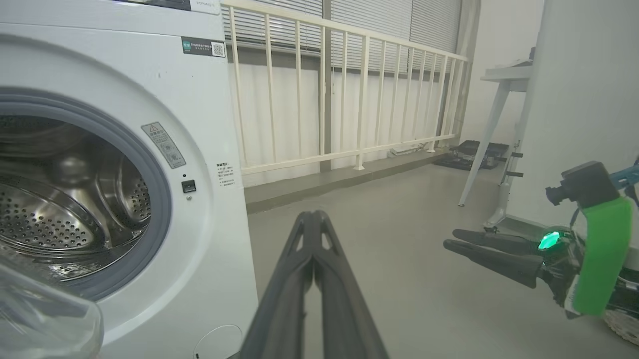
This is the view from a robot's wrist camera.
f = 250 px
- I want the one farther from the camera, the spot at pixel [337, 121] or the spot at pixel [238, 309].
- The spot at pixel [337, 121].
- Tell me the distance from the viewpoint to the spot at pixel [554, 136].
- About 1019 millimeters.
- How far from the spot at pixel [140, 89] is the spot at pixel [220, 273]?
- About 360 millimeters.
- What's the camera depth reading for the spot at pixel [140, 89]?
- About 361 millimeters.
